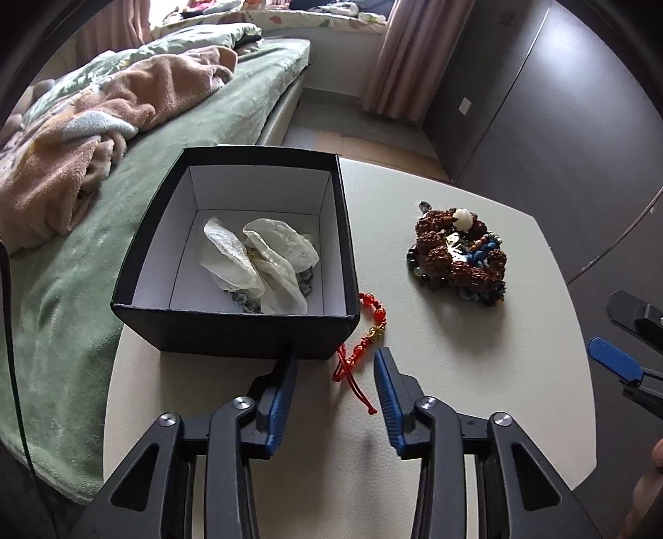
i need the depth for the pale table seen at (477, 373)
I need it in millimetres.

153mm.

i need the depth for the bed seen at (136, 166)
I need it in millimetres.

188mm.

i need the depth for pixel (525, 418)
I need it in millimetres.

138mm.

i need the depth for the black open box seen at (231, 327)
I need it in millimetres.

92mm.

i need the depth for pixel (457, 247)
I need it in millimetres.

184mm.

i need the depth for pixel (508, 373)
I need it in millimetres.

157mm.

